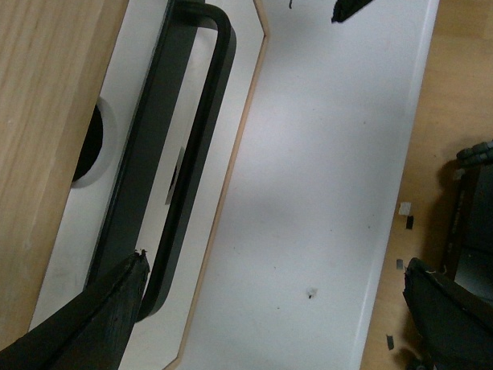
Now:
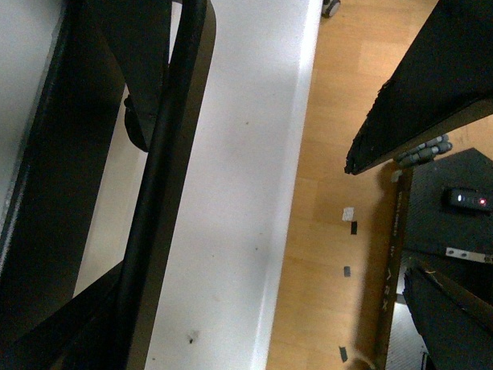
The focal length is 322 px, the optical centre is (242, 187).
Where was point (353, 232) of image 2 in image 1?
[408, 227]
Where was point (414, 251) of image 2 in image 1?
[474, 249]
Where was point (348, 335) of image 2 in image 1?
[397, 324]
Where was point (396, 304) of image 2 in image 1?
hidden
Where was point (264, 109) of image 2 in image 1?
[381, 111]
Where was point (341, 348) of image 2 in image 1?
[388, 336]
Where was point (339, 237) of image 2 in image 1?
[394, 231]
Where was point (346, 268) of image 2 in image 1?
[398, 261]
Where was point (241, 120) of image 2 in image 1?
[360, 119]
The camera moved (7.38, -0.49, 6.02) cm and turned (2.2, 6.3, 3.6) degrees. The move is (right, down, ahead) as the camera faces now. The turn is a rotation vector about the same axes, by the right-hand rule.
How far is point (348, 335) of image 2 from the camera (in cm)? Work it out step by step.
Match in image 1: (397, 324)
Lens distortion: small
Corrected for the turn = (397, 324) rotated by (-2.2, -6.3, -3.6) degrees = (366, 323)
Disparity in x = 366 - 348 = 18 px
Pixels from centre = 366 - 242 = 124 px
Depth = (focal length · move right - pixels from centre · move ahead) / disparity = (322 · 7.38 - 124 · 6.02) / 18 = (2376.36 - 746.48) / 18 = 1629.88 / 18 = 90.5 cm
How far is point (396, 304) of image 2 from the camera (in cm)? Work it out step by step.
Match in image 1: hidden, so can't triangulate
Depth ≈ 79.2 cm
